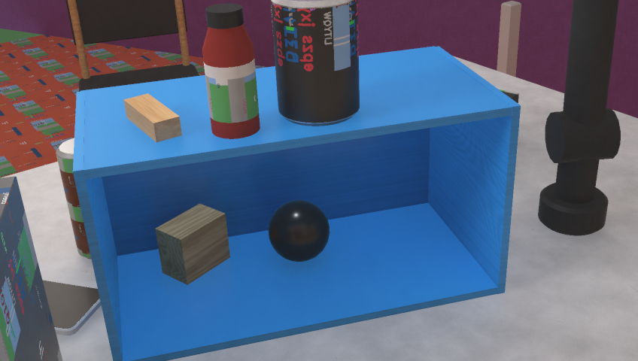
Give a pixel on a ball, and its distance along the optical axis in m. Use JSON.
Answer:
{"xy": [299, 231], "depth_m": 0.798}

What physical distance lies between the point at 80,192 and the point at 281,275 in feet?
0.87

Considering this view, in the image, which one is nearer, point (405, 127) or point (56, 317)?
point (405, 127)

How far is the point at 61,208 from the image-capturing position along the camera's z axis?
98.6 centimetres

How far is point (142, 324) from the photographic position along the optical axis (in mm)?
751

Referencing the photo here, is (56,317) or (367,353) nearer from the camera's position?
(367,353)

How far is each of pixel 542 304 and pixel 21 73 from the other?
420.3 cm

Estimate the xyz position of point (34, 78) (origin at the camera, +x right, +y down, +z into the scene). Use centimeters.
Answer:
(-160.5, -57.6, 432.7)

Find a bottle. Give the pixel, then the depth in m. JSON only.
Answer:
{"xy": [230, 73], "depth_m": 0.627}

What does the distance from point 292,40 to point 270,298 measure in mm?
278

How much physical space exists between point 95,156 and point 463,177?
1.278 ft

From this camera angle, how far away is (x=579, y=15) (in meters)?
0.79

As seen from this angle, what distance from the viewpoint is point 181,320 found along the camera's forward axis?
0.75 metres

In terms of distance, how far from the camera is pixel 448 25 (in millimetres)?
3705

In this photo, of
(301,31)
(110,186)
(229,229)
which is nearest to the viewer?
(301,31)

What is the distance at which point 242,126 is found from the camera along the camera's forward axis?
650 mm

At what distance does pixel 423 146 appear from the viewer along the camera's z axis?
0.91 m

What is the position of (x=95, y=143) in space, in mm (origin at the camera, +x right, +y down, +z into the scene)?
(-192, -32, 658)

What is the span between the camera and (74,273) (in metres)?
0.85
